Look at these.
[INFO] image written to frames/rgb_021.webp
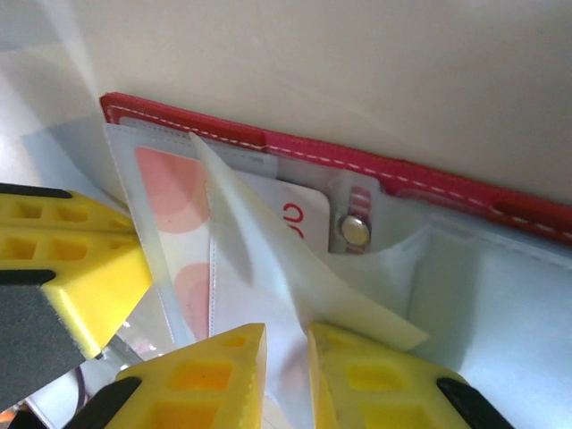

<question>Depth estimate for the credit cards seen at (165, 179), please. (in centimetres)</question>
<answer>The credit cards seen at (165, 179) sits about 9.8 cm away.</answer>
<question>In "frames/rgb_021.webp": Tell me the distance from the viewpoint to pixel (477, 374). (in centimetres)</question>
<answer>That's 6.8 cm.</answer>
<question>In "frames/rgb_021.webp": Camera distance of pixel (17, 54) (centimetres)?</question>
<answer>Somewhere near 13.0 cm.</answer>
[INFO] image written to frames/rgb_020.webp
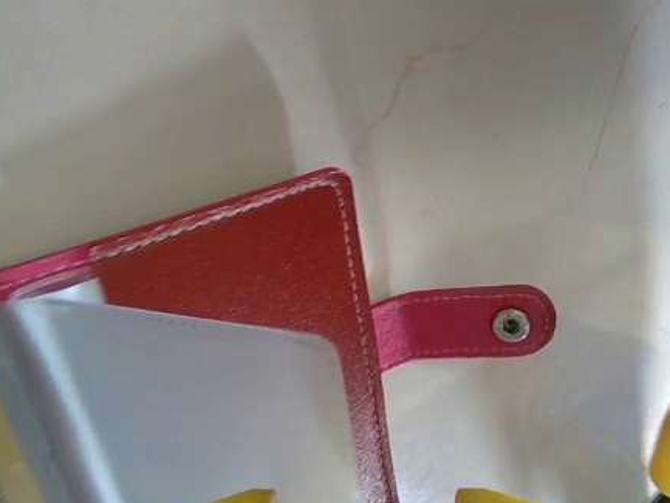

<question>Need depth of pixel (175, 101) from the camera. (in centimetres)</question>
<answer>Around 11.8 cm.</answer>
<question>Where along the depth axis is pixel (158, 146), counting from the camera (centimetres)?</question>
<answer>I'd estimate 11.7 cm.</answer>
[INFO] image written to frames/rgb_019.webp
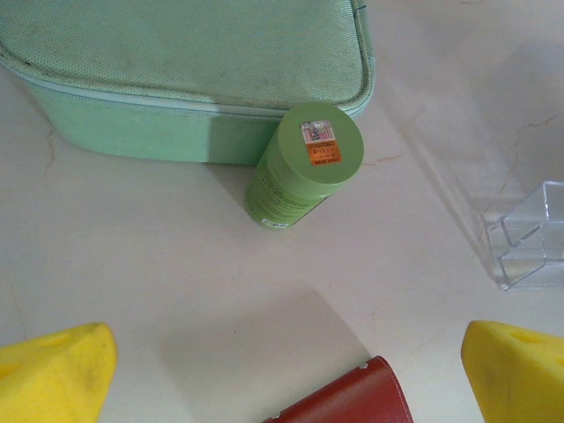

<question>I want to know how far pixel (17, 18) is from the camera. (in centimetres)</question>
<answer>Pixel (17, 18) sits about 17.2 cm away.</answer>
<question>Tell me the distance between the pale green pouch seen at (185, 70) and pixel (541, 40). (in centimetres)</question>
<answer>Looks like 47.4 cm.</answer>
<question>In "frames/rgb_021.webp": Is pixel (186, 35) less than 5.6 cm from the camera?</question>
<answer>No.</answer>
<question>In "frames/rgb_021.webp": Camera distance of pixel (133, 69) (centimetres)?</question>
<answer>9.2 cm, roughly.</answer>
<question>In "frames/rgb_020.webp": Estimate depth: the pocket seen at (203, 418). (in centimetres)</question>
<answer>12.9 cm.</answer>
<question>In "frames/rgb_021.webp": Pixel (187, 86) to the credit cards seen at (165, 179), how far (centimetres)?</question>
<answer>Roughly 2.7 cm in a straight line.</answer>
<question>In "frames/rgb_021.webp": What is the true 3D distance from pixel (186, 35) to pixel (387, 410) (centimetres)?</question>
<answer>My estimate is 8.3 cm.</answer>
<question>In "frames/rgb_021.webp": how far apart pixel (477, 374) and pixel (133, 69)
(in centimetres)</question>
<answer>They're about 10.7 cm apart.</answer>
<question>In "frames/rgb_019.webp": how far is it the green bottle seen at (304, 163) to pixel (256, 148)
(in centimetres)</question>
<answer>About 7.7 cm.</answer>
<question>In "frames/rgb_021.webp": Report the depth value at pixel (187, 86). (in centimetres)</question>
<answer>The camera is 8.3 cm from pixel (187, 86).</answer>
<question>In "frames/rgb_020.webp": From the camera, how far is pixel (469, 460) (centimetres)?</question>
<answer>About 20.9 cm from the camera.</answer>
